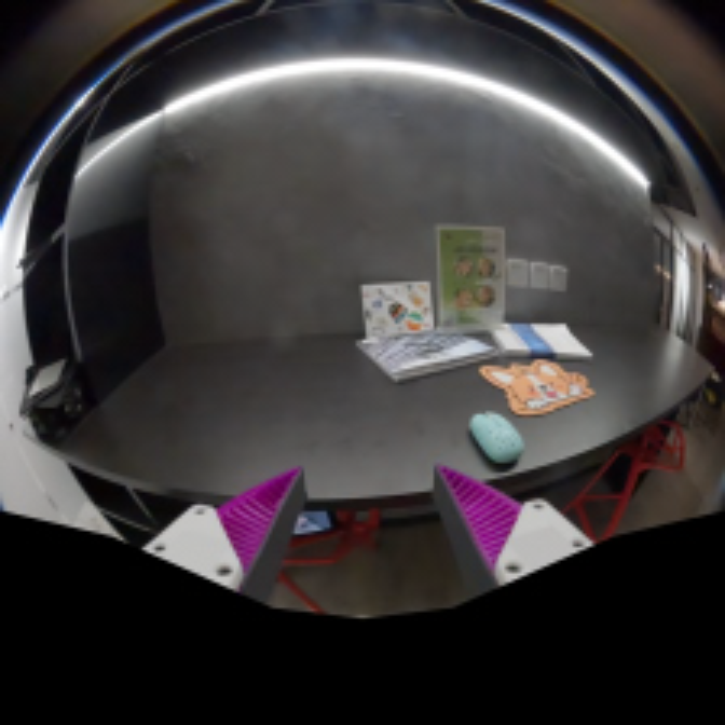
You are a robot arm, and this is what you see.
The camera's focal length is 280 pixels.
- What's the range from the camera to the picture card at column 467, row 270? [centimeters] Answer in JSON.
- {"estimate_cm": 73.4}
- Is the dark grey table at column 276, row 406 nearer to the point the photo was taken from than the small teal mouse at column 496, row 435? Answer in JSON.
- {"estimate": false}
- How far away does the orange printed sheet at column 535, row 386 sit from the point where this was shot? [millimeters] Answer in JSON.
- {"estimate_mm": 512}
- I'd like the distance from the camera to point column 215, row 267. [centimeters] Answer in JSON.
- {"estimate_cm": 75.4}
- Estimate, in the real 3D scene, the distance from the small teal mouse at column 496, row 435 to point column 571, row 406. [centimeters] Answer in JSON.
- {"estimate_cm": 24.6}
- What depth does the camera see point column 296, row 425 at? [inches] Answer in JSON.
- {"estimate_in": 17.5}
